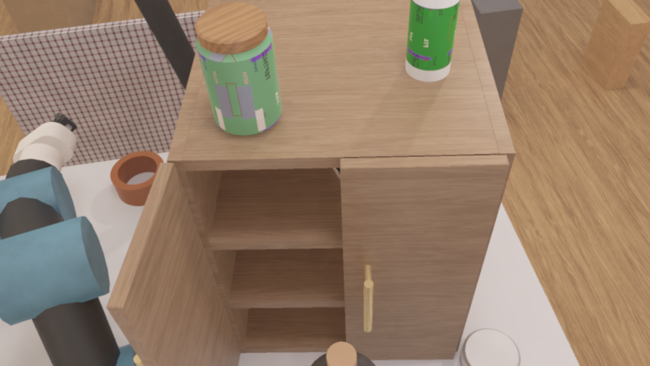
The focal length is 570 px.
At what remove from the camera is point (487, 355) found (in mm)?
847

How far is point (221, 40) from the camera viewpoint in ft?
1.667

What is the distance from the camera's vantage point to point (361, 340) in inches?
32.89

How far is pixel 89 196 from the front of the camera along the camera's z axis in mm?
1138

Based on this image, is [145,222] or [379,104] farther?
[379,104]

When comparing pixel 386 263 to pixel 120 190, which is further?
pixel 120 190

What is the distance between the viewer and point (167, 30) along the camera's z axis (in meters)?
0.909

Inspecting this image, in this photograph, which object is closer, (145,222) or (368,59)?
(145,222)

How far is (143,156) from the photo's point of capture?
114.0 cm

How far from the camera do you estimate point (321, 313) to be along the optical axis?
927 millimetres

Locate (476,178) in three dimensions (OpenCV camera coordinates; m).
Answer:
(0.150, -0.005, 0.568)

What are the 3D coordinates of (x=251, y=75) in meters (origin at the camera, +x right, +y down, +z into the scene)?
(-0.069, -0.100, 0.536)

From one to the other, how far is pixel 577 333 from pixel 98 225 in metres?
1.430

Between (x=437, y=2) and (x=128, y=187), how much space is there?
2.403 feet

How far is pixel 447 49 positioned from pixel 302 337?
0.509 meters

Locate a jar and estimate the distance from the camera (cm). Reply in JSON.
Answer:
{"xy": [239, 67], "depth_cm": 52.5}

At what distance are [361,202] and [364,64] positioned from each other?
17.2 cm

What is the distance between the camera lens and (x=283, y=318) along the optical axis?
0.924 m
